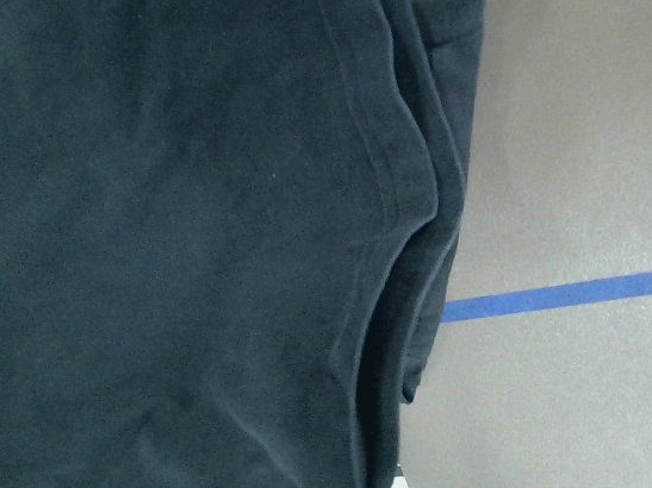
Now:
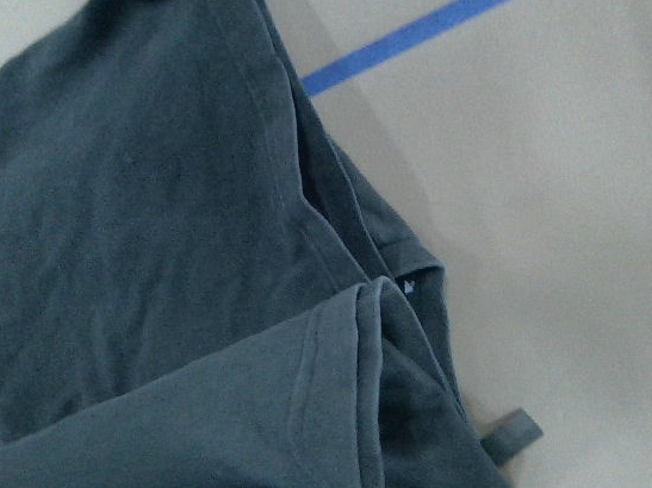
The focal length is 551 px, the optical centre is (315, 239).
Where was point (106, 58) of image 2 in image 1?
out of view
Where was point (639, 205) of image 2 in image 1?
out of view
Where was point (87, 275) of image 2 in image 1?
out of view
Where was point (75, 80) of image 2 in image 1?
out of view
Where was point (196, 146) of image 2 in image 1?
out of view
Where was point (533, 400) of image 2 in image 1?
out of view
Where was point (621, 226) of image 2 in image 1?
out of view
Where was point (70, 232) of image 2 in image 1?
out of view
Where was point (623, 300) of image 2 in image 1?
out of view
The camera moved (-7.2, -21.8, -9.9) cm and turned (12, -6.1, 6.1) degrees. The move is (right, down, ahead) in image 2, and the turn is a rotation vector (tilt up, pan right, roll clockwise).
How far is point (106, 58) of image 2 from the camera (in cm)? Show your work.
In image 1: out of view, so can't triangulate
Depth by eye ≈ 27.6 cm
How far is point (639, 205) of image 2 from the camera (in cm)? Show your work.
In image 1: out of view, so can't triangulate
Depth by eye ≈ 23.6 cm
